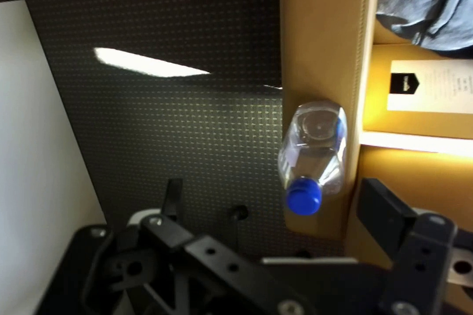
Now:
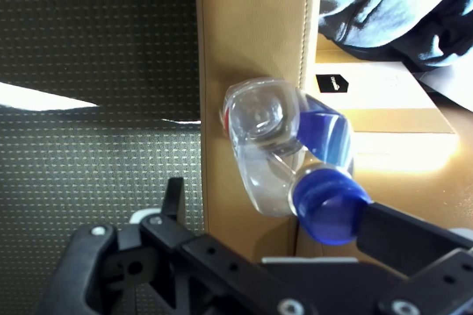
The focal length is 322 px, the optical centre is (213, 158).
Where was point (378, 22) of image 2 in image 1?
[448, 35]
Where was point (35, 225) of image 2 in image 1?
[163, 165]
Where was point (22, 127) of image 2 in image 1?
[153, 90]
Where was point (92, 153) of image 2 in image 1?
[205, 112]
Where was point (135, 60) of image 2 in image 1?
[243, 32]
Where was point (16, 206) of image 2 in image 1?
[149, 150]
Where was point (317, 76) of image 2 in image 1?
[392, 74]
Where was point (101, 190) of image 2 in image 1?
[211, 143]
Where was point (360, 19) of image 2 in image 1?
[432, 31]
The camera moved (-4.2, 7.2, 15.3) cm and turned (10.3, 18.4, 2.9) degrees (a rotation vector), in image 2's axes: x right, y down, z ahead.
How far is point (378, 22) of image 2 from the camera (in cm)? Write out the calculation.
In image 1: (448, 35)
Lens distortion: small
Corrected for the turn = (448, 35) rotated by (-10.3, -18.4, -2.9) degrees = (305, 104)
Shift in y = 104 − 22 = 82 px
Pixels from centre = 104 − 158 = -54 px
Depth = (focal length × move down − pixels from centre × move ahead) / shift = (322 × 7.2 − (-54) × 15.3) / 82 = (2318.4 − (-826.2)) / 82 = 3144.6 / 82 = 38.3 cm
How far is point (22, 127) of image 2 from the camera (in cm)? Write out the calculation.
In image 1: (153, 90)
Lens distortion: small
Corrected for the turn = (153, 90) rotated by (-10.3, -18.4, -2.9) degrees = (35, 151)
Shift in y = 151 − 127 = 24 px
Pixels from centre = 151 − 158 = -7 px
Depth = (focal length × move down − pixels from centre × move ahead) / shift = (322 × 7.2 − (-7) × 15.3) / 24 = (2318.4 − (-107.1)) / 24 = 2425.5 / 24 = 101.1 cm
